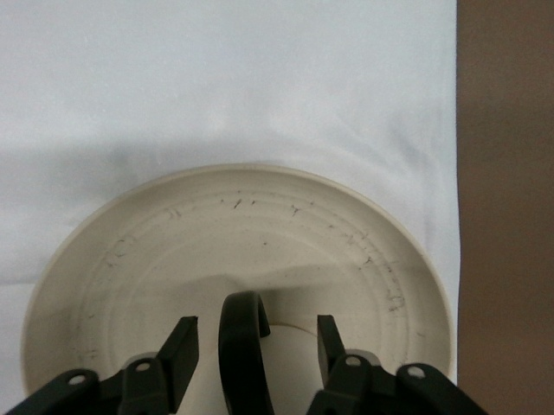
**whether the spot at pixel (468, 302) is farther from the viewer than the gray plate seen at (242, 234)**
yes

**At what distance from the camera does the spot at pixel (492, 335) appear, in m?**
The depth of the spot at pixel (492, 335) is 0.221 metres.

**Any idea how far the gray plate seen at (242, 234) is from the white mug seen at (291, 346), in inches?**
The gray plate seen at (242, 234) and the white mug seen at (291, 346) sit about 2.5 inches from each other.

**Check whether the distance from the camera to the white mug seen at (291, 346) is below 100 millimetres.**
no

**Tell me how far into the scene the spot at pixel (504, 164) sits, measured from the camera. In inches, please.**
The z-distance from the camera to the spot at pixel (504, 164) is 7.7 inches.

